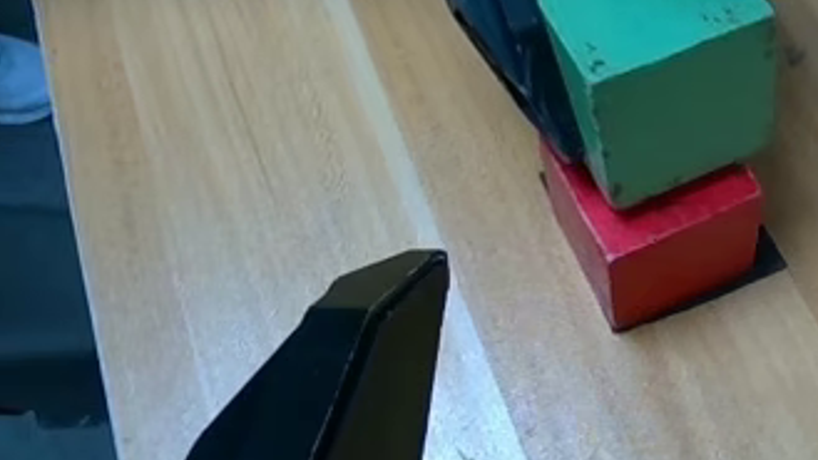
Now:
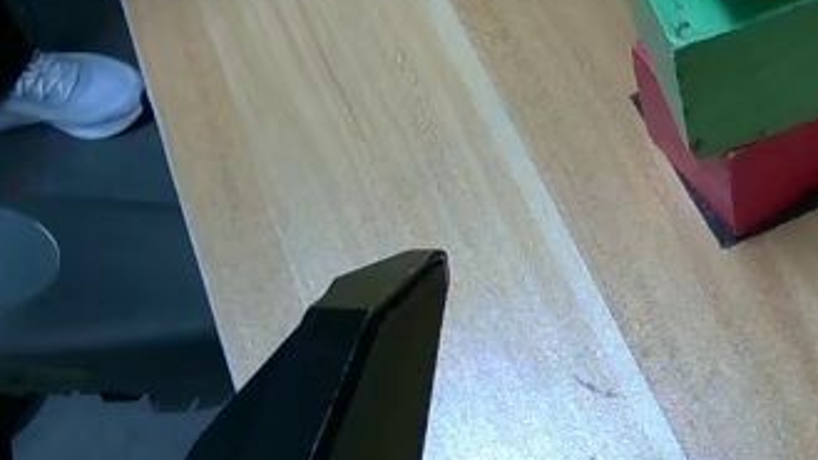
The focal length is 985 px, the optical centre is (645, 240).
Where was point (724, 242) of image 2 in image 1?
[615, 328]
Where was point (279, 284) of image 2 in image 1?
[170, 333]
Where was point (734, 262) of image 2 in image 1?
[624, 348]
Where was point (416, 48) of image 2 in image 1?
[333, 104]
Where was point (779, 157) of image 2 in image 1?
[672, 254]
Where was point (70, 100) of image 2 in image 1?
out of view
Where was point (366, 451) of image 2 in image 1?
on the gripper
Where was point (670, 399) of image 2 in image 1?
out of view
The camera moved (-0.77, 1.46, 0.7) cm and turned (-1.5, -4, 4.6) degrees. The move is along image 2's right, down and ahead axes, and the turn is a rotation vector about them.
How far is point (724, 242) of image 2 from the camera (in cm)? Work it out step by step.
Same point in image 1: (615, 328)
Lens distortion: small
Without the rotation = (615, 328) rotated by (1.5, 4, -4.6) degrees = (690, 301)
Shift in y = 301 − 242 = 59 px
Pixels from centre = 301 − 240 = 61 px
Depth = (focal length × move down − pixels from centre × move ahead) ÷ shift = (985 × 1.46 − 61 × 0.7) ÷ 59 = (1438.1 − 42.7) ÷ 59 = 1395.4 ÷ 59 = 23.7 cm
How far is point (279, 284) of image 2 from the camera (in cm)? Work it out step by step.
Same point in image 1: (170, 333)
Lens distortion: small
Without the rotation = (170, 333) rotated by (1.5, 4, -4.6) degrees = (261, 338)
Shift in y = 338 − 284 = 54 px
Pixels from centre = 338 − 240 = 98 px
Depth = (focal length × move down − pixels from centre × move ahead) ÷ shift = (985 × 1.46 − 98 × 0.7) ÷ 54 = (1438.1 − 68.6) ÷ 54 = 1369.5 ÷ 54 = 25.4 cm
